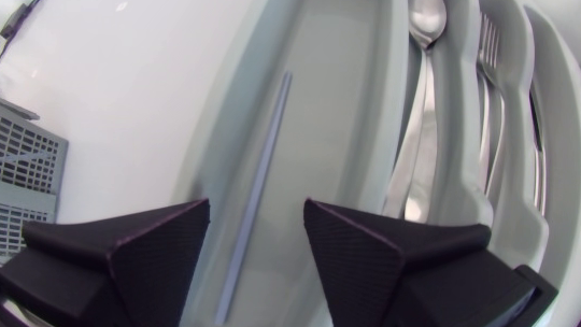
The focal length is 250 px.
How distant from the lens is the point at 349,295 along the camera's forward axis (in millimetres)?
71

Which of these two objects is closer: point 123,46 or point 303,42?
point 303,42

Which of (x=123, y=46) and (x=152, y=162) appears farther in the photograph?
(x=123, y=46)

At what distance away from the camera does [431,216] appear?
0.14 metres

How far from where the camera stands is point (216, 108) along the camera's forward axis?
0.11 meters

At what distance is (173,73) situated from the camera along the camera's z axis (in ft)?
0.60

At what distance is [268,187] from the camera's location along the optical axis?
15.2 cm

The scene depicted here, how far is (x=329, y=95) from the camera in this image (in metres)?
0.16

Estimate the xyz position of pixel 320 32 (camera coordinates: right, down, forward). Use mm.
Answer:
(26, -103, 174)

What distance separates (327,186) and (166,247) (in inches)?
4.11

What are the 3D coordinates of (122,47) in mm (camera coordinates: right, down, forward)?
(-183, -126, 200)

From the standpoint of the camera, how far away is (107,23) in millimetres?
220

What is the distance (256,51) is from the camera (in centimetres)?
13.0

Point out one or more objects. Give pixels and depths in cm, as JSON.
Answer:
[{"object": "thin blue-grey stick", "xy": [270, 133], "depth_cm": 15.9}, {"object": "shiny metal spoon", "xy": [423, 13], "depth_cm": 14.8}]

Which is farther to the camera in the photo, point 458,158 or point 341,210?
point 458,158

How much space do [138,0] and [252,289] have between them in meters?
0.35

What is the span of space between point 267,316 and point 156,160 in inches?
5.36
